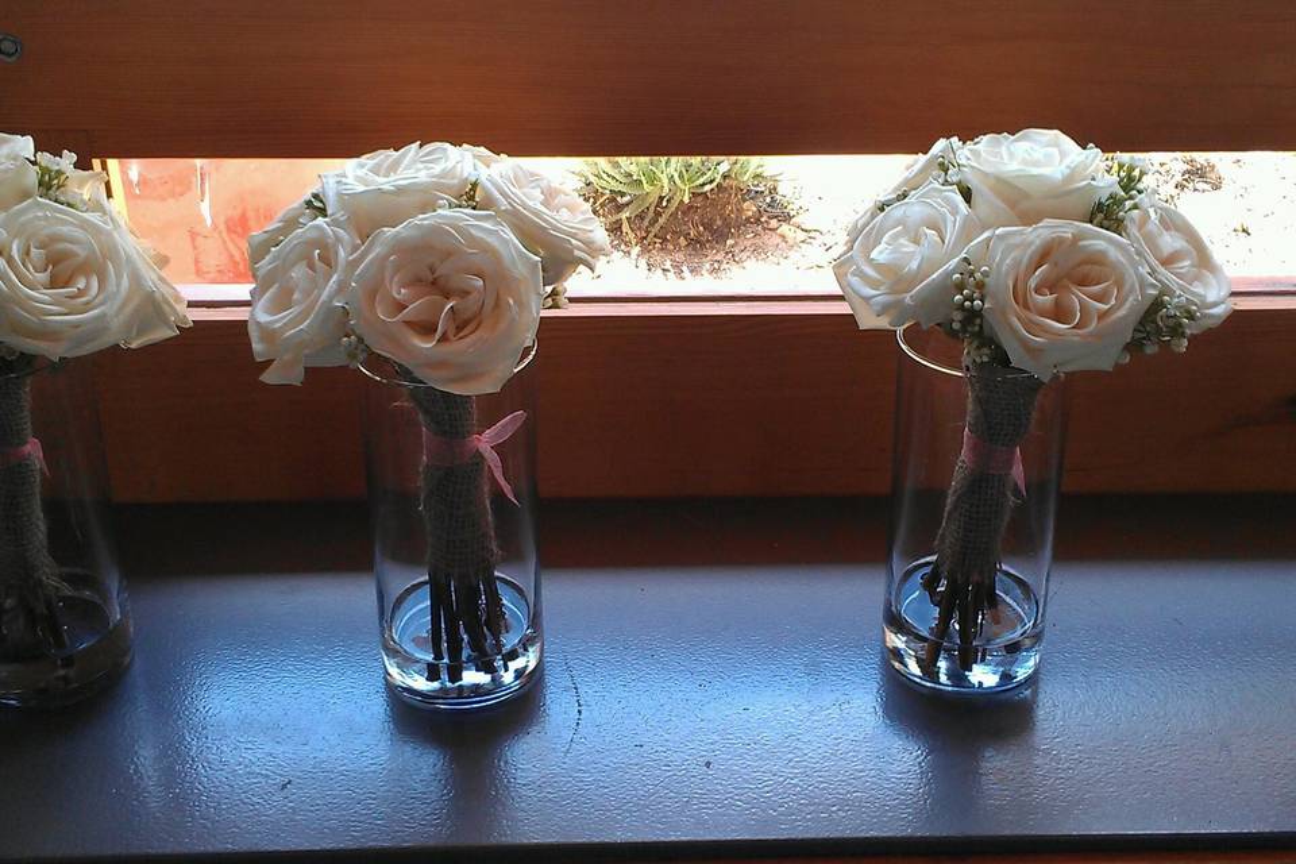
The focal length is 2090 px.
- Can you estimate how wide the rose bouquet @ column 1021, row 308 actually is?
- 16.9 centimeters
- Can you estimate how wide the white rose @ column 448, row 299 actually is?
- 8.8 centimeters
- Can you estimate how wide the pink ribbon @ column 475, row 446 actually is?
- 5.0 centimeters
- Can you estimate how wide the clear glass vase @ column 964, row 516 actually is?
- 8.6 centimeters
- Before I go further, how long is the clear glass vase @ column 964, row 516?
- 18.2 centimeters
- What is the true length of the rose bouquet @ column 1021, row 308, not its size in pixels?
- 25.6 centimeters
